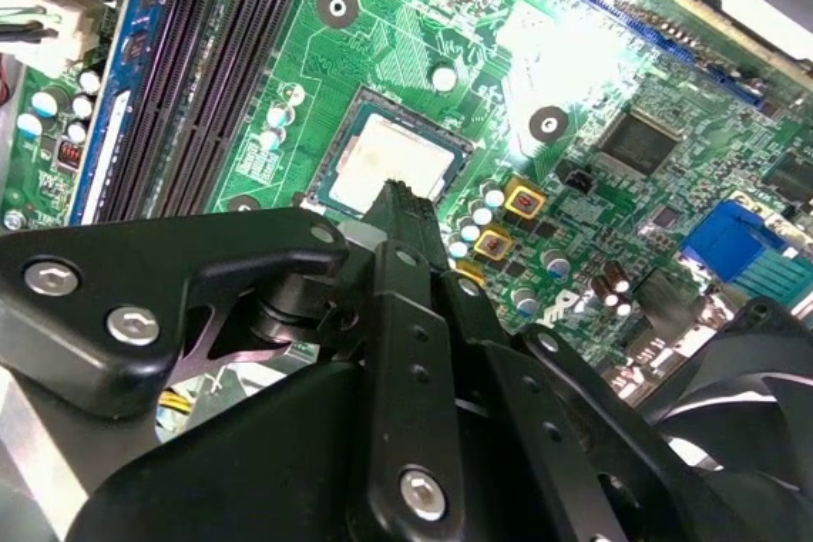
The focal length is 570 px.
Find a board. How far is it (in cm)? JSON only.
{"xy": [526, 46], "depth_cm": 16.9}
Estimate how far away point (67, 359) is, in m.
0.066
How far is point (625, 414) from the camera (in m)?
0.107
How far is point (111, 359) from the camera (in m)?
0.066
